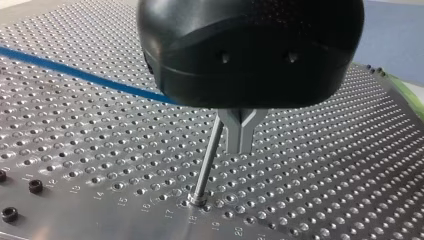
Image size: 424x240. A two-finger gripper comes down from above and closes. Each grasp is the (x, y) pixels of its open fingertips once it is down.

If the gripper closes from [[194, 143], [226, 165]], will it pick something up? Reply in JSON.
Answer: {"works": true}

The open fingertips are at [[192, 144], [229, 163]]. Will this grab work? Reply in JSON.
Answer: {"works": true}

